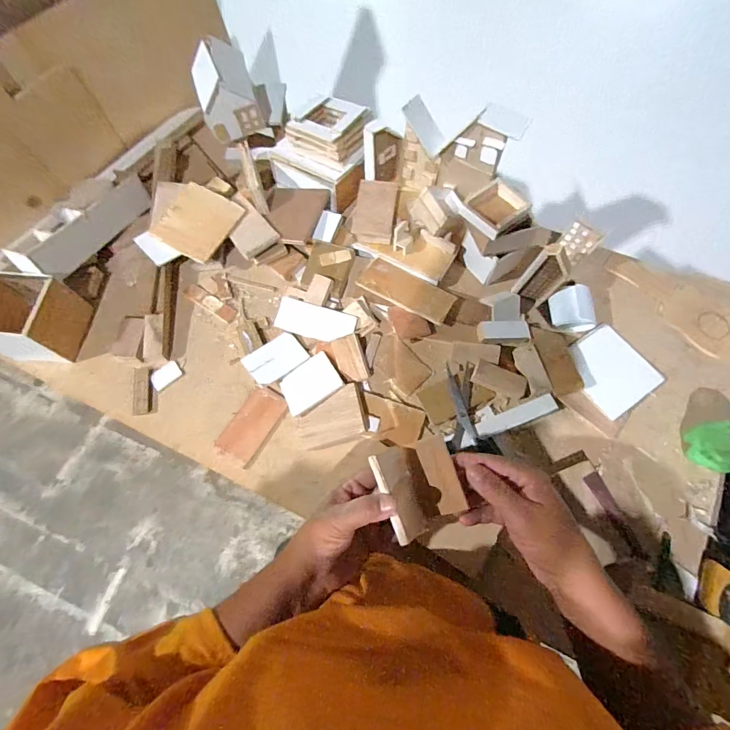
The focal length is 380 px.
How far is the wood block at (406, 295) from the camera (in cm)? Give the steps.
Edges: (363, 270), (449, 313)
Real span ≈ 13.6 cm
Span in the image = sqrt((449 - 363)^2 + (313 - 270)^2) = 96 px
Depth = focal length * real span / span in the image = 380 * 13.6 / 96 = 53.8 cm
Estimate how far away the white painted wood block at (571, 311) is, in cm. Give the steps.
Edges: (548, 308), (594, 308)
Real span ≈ 6.3 cm
Span in the image = 594 - 548 = 46 px
Depth = focal length * real span / span in the image = 380 * 6.3 / 46 = 52.0 cm
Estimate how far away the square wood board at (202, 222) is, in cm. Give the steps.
Edges: (156, 188), (235, 228)
Real span ≈ 12.9 cm
Span in the image = sqrt((235 - 156)^2 + (228 - 188)^2) = 89 px
Depth = focal length * real span / span in the image = 380 * 12.9 / 89 = 55.1 cm
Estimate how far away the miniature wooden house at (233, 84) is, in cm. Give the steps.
Edges: (202, 39), (245, 139)
Real span ≈ 15.9 cm
Span in the image = sqrt((245 - 202)^2 + (139 - 39)^2) = 109 px
Depth = focal length * real span / span in the image = 380 * 15.9 / 109 = 55.4 cm
